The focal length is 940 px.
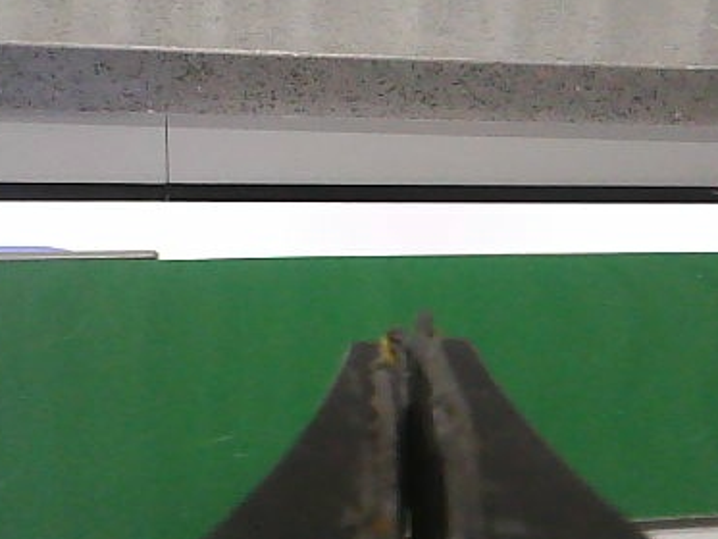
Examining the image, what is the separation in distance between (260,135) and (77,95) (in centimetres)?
10.4

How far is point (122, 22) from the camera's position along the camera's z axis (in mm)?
547

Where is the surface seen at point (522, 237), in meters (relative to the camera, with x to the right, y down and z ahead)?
(0.094, -0.018, 0.539)

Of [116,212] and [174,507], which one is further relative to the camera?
[116,212]

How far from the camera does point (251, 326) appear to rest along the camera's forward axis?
13.48 inches

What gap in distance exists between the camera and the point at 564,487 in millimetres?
84

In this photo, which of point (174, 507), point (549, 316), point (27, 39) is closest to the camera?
point (174, 507)

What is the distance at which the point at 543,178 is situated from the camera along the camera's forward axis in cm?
59.4

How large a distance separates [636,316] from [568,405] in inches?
2.57

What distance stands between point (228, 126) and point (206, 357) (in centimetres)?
25.2

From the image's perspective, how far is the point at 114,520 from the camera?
26.3 cm

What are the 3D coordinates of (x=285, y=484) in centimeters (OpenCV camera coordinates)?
(-0.6, 1.9, 8.6)

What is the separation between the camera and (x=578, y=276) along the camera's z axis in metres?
0.384

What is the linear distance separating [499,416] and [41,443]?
0.728 feet

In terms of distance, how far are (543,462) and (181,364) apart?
9.72 inches

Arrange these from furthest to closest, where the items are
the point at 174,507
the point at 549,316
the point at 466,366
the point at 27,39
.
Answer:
the point at 27,39 → the point at 549,316 → the point at 174,507 → the point at 466,366

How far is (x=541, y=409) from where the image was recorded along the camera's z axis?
31.2 cm

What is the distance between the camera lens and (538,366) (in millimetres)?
331

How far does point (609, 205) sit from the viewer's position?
1.898ft

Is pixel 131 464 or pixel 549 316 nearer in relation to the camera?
pixel 131 464

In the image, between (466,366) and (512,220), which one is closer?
(466,366)

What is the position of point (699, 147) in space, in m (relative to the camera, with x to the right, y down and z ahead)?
(0.219, -0.078, 0.593)

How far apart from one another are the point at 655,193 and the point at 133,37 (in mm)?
338
